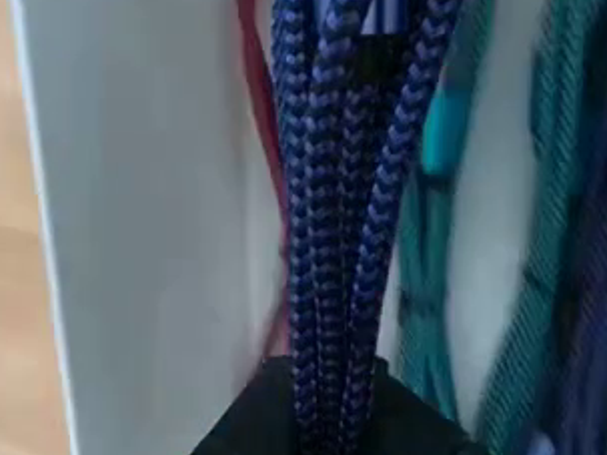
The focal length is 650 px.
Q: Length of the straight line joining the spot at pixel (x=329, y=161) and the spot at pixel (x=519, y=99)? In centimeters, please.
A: approximately 9.5cm
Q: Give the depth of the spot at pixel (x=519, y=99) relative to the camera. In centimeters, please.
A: approximately 15.6cm
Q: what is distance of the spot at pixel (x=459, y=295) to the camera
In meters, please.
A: approximately 0.172m
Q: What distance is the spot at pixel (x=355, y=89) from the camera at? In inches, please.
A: approximately 3.0in
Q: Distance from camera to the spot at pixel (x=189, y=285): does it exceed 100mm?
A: yes
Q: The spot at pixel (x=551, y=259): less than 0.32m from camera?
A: yes
